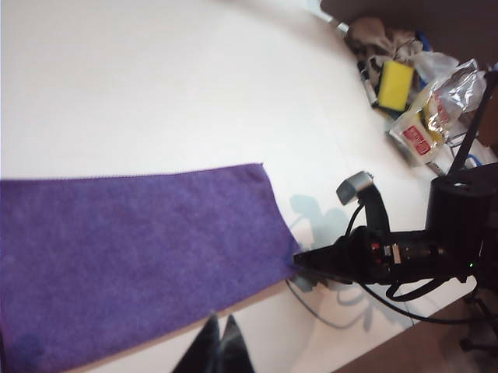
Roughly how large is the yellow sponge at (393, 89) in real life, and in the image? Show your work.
True size ≈ 10.4 cm
Endpoints: (390, 108), (399, 63)
Size in pixels = √((399 − 390)² + (108 − 63)²) = 46 px
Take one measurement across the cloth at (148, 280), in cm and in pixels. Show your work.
True size ≈ 15.0 cm
Endpoints: (142, 176), (152, 338)
Size in pixels = √((152 − 142)² + (338 − 176)²) = 162 px
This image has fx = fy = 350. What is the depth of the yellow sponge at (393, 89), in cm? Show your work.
Depth = focal length × true size / size in pixels = 350 × 10.4 / 46 = 79.1 cm
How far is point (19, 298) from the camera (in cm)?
24.4
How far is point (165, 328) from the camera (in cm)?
29.1
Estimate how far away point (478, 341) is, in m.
2.252
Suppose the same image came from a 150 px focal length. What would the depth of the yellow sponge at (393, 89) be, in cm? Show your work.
Depth = focal length × true size / size in pixels = 150 × 10.4 / 46 = 33.9 cm
